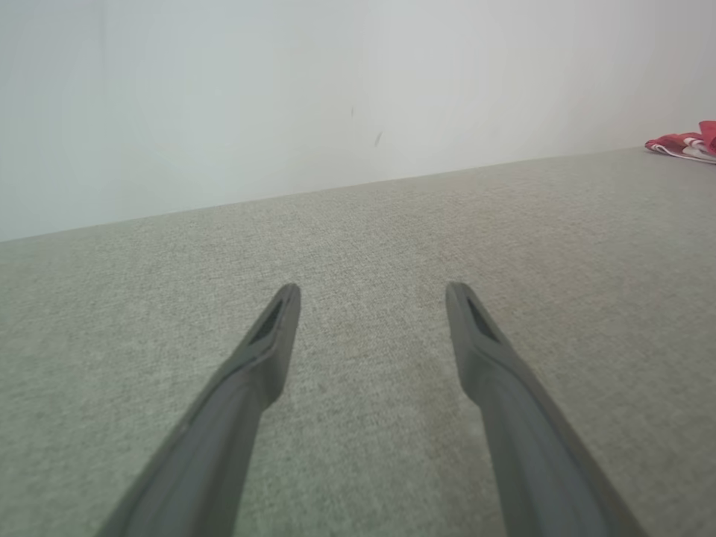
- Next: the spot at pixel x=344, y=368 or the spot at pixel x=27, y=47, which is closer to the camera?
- the spot at pixel x=344, y=368
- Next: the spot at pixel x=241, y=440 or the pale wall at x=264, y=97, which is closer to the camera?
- the spot at pixel x=241, y=440
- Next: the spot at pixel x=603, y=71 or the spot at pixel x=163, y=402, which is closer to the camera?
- the spot at pixel x=163, y=402
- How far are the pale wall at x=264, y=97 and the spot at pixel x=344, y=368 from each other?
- 38.9 centimeters
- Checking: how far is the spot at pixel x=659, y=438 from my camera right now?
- 10.2 centimeters
